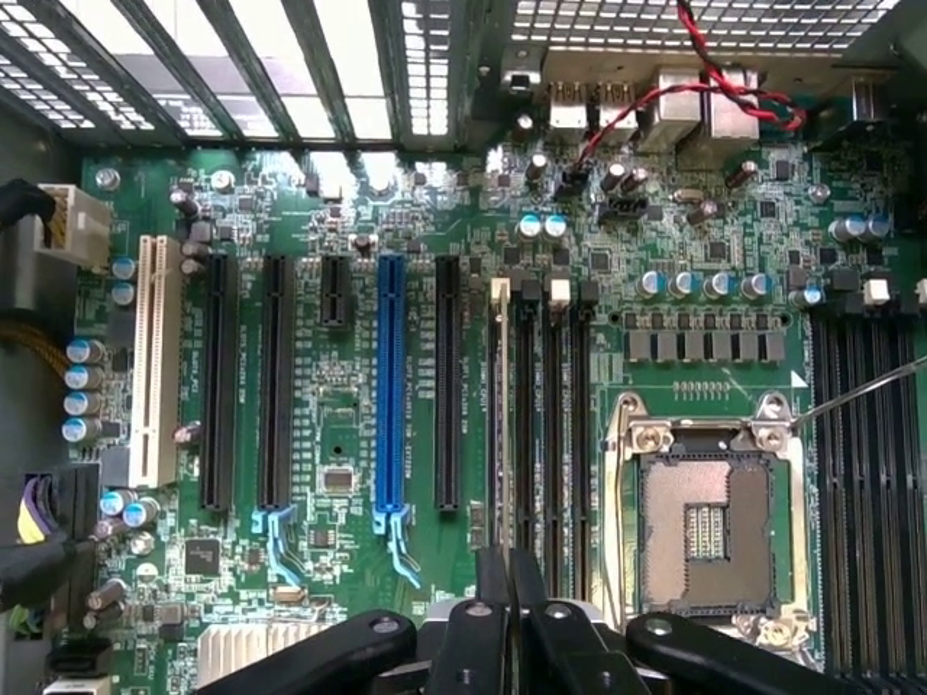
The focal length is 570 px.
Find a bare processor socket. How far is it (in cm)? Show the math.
Pixel: (710, 521)
Edges: (706, 455), (708, 616)
Span in the image = sqrt((708 - 706)**2 + (616 - 455)**2) = 161 px
Actual span ~ 5.8 cm
Depth = focal length * actual span / span in the image = 570 * 5.8 / 161 = 20.5 cm
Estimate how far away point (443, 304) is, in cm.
20.6
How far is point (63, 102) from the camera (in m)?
0.181
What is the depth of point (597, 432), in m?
0.211
